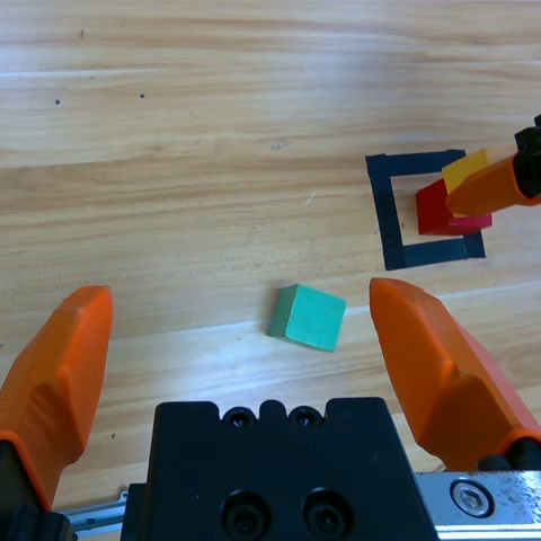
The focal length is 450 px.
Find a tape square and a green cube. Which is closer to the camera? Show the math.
Tape square: at (384, 215), depth ≈ 38.7 cm
Green cube: at (307, 318), depth ≈ 32.0 cm
Comparison: 32.0 < 38.7
Closer: green cube
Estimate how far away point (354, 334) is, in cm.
36.8
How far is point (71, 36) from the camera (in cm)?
35.9
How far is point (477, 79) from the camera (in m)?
0.424
